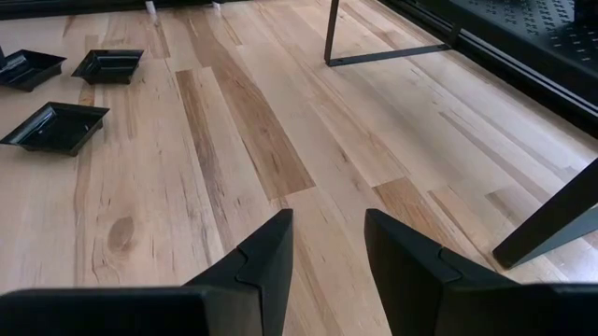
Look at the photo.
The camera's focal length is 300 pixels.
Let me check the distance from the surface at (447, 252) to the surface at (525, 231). about 16.5 cm
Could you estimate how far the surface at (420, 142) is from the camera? about 31.1 cm
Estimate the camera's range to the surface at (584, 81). about 14.4 cm
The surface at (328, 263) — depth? about 21.3 cm
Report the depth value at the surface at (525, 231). about 19.5 cm
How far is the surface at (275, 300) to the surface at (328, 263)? about 14.7 cm
